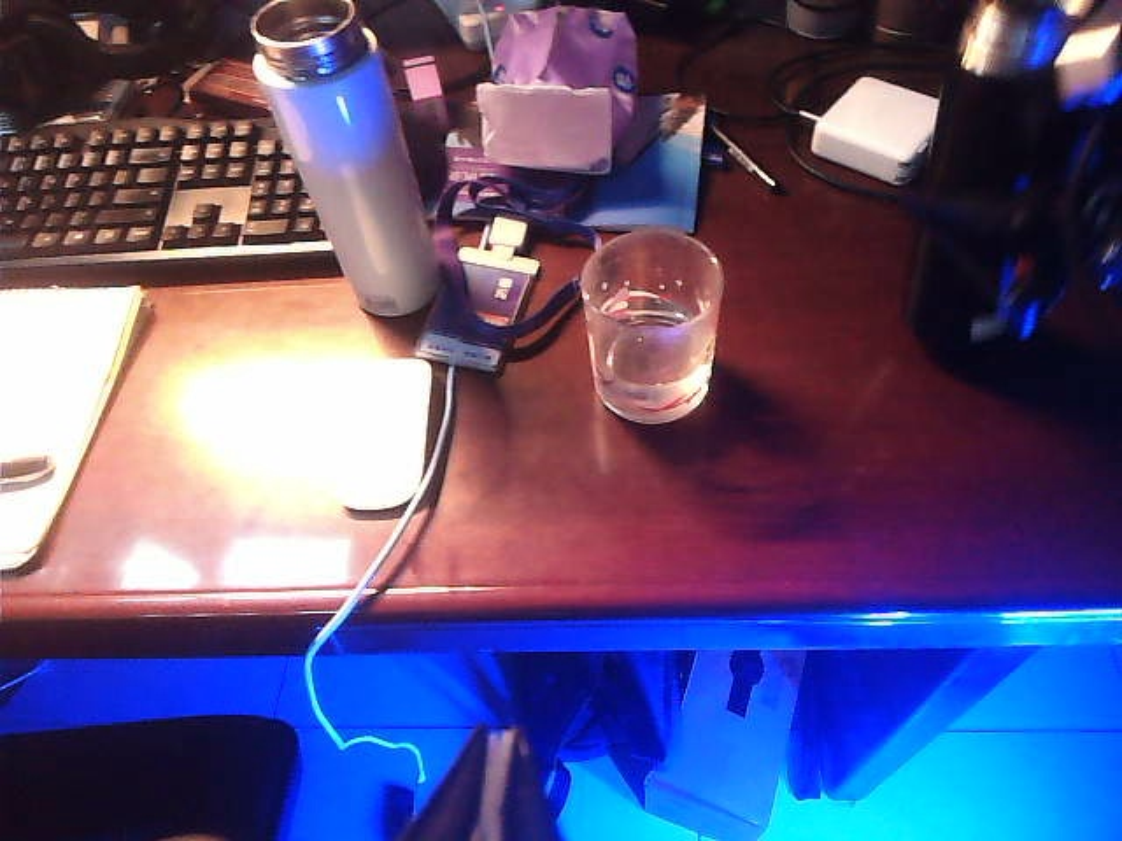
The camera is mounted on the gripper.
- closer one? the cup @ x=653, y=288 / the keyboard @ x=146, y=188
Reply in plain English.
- The cup is in front.
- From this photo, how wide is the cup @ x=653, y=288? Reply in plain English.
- Around 2.8 inches across.
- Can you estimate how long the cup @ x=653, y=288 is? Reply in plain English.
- Best guess, 4.6 inches.
